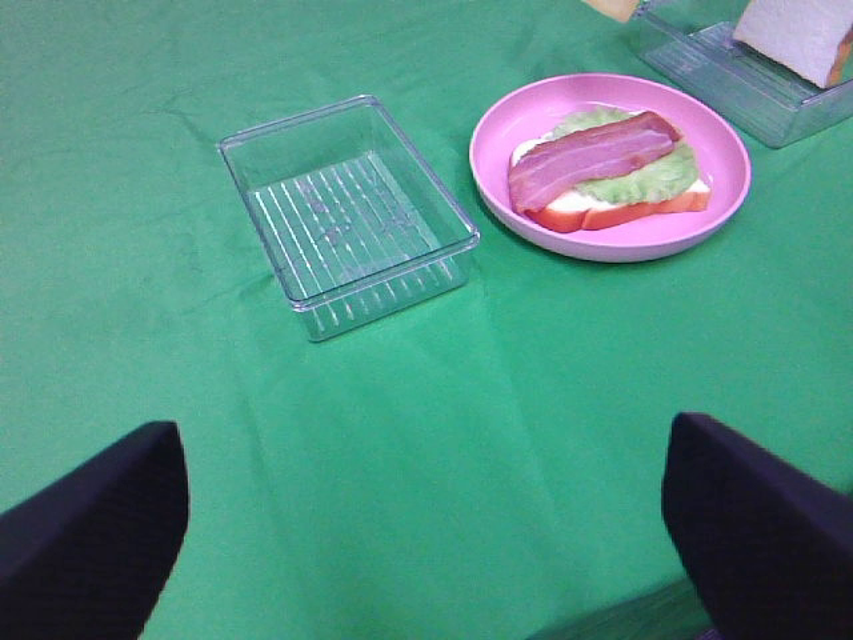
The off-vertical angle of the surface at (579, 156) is 89°.
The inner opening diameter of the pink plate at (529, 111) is 19.5 centimetres.
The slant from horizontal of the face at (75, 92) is 0°.
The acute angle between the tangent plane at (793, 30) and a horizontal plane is 81°.
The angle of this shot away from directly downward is 38°.
